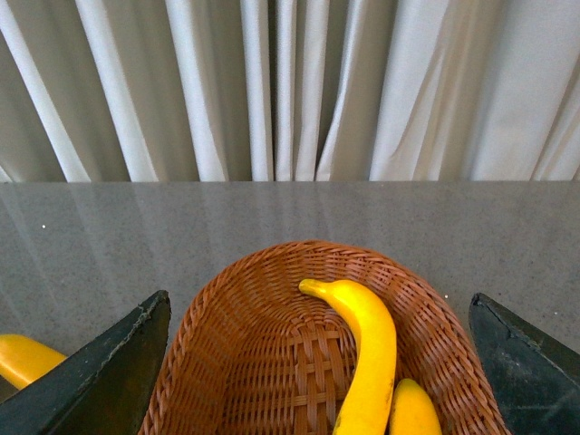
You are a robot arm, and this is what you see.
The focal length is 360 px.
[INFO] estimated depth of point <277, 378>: 31.8 cm
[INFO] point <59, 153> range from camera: 65.0 cm
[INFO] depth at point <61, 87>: 59.5 cm
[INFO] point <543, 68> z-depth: 52.7 cm
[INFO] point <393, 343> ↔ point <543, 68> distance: 49.0 cm
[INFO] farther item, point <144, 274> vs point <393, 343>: point <144, 274>
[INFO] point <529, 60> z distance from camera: 52.6 cm
